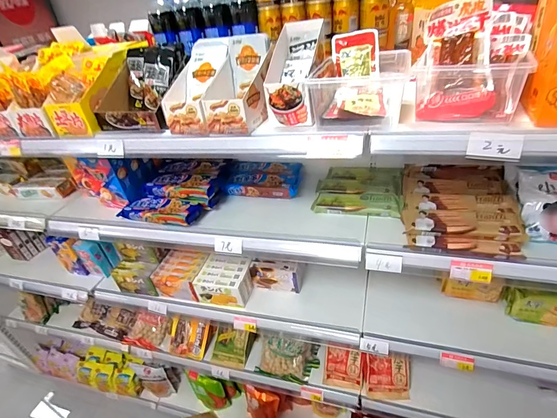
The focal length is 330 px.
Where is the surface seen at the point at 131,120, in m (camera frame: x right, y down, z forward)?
(-0.301, -0.182, 0.674)

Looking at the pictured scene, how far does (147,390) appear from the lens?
1.537 meters

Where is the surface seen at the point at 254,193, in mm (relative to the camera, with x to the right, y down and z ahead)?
(-65, -41, 889)

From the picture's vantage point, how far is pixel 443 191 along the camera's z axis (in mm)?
710

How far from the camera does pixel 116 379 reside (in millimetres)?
1555

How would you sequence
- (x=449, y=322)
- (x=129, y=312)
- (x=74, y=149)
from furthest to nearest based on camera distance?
(x=129, y=312)
(x=449, y=322)
(x=74, y=149)

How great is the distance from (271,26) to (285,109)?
39.9 centimetres

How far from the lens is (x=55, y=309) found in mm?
1542

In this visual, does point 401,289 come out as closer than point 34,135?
No

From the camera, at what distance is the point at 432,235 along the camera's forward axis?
62.9 cm

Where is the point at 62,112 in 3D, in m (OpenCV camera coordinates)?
(-0.456, -0.204, 0.695)

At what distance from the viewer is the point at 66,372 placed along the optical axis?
1683 millimetres

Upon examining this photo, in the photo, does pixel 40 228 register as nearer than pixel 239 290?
No

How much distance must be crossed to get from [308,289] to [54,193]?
2.886ft

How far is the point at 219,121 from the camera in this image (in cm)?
60.2

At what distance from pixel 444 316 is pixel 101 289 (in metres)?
1.199

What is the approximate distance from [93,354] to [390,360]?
1.483m

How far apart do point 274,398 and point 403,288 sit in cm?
64.1

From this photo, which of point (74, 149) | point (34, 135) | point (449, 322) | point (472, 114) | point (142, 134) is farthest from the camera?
point (449, 322)

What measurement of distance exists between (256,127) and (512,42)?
437 mm

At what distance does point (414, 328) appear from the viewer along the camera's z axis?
116.0cm

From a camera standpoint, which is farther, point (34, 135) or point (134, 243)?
point (134, 243)

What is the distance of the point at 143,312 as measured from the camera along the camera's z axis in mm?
1363
